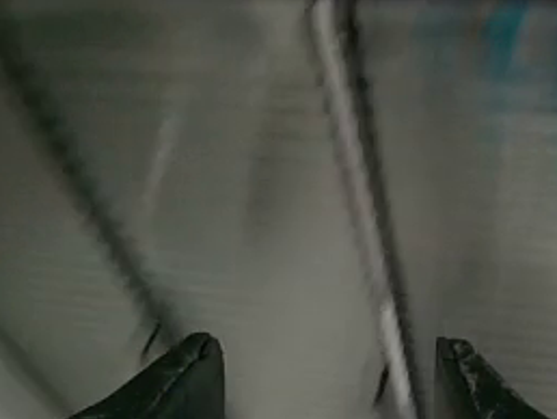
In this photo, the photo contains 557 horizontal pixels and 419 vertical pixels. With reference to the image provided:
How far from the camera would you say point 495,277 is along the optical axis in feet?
0.477

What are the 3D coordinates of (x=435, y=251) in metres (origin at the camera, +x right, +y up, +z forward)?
(0.027, -0.007, 0.144)

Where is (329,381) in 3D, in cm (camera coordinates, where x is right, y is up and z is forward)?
(1.1, -3.7, 18.3)

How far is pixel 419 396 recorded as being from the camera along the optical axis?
0.178 meters

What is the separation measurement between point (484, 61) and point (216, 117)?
41 mm

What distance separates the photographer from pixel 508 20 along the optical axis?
0.106 meters

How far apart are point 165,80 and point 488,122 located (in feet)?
0.156

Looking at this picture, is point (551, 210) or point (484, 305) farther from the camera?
point (484, 305)

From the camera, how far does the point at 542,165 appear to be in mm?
123

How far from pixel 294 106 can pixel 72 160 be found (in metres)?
0.046

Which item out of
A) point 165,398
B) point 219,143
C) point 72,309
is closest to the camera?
point 165,398

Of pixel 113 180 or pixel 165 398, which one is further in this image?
pixel 113 180

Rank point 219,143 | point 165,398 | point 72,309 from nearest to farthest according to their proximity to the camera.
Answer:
point 165,398 < point 219,143 < point 72,309

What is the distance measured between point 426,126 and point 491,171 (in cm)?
1.3

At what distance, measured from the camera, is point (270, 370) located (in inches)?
7.35

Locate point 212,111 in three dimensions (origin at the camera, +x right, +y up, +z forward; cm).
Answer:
(-1.0, 1.5, 13.0)

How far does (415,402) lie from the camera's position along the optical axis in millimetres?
181

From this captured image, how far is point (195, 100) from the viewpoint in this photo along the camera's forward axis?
12.9 cm

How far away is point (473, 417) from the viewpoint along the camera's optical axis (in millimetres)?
102

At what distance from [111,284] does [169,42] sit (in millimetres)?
71

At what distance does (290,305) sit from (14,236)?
0.058 meters

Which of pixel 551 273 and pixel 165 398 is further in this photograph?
pixel 551 273

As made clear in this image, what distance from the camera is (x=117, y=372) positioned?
0.689 ft
